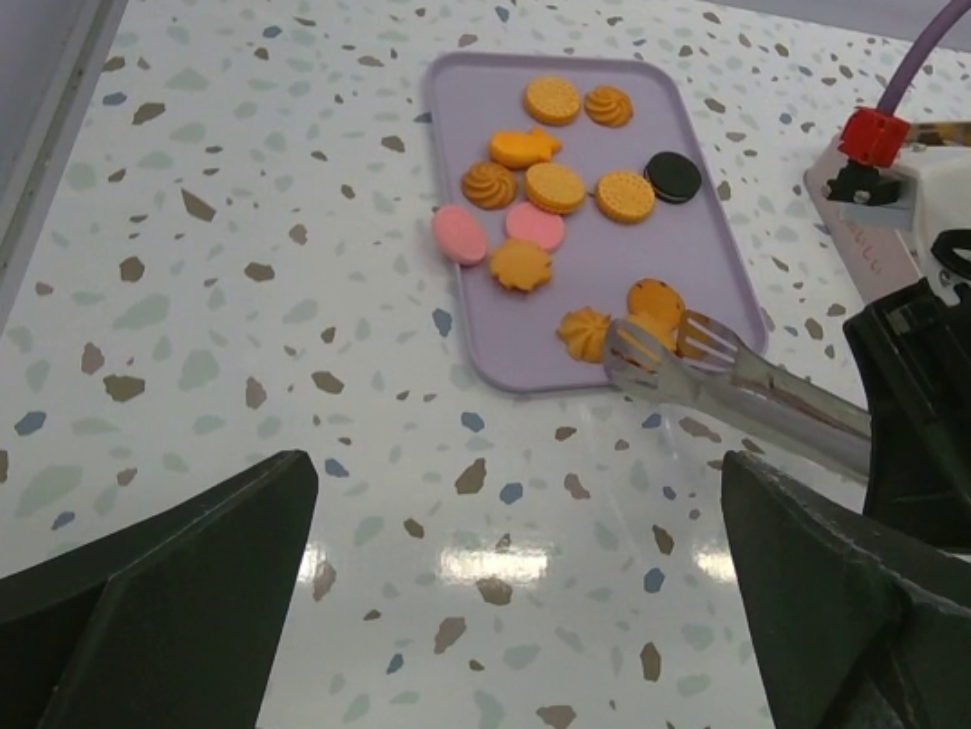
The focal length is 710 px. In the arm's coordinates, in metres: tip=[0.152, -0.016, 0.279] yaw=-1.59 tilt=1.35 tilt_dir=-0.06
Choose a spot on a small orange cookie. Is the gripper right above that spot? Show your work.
Small orange cookie: at (519, 265)
Spot straight below the gripper: (430, 630)
Offset right in the picture ≈ 0.041 m
Offset up in the picture ≈ 0.236 m
Picture right, in the arm's axes = (cos(yaw), sin(yaw)) = (cos(-1.59), sin(-1.59)) = (-0.019, -1.000)
Picture up, in the arm's axes = (-sin(yaw), cos(yaw)) = (1.000, -0.019)
Move = offset right * picture right + offset up * picture up = 0.041 * (-0.019, -1.000) + 0.236 * (1.000, -0.019) = (0.235, -0.045) m
New position = tip + move = (0.152, -0.016) + (0.235, -0.045) = (0.387, -0.061) m
Distance to move = sqrt(0.235^2 + (-0.045)^2) = 0.239 m
Lined up (within 0.02 m)? 0.239 >= 0.02, so no
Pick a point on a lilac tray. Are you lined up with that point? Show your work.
Lilac tray: at (684, 246)
Spot straight below the gripper: (430, 630)
Offset right in the picture ≈ 0.173 m
Offset up in the picture ≈ 0.284 m
Picture right, in the arm's axes = (cos(yaw), sin(yaw)) = (cos(-1.59), sin(-1.59)) = (-0.019, -1.000)
Picture up, in the arm's axes = (-sin(yaw), cos(yaw)) = (1.000, -0.019)
Move = offset right * picture right + offset up * picture up = 0.173 * (-0.019, -1.000) + 0.284 * (1.000, -0.019) = (0.281, -0.178) m
New position = tip + move = (0.152, -0.016) + (0.281, -0.178) = (0.433, -0.194) m
Distance to move = sqrt(0.281^2 + (-0.178)^2) = 0.333 m
Lined up (within 0.02 m)? 0.333 >= 0.02, so no
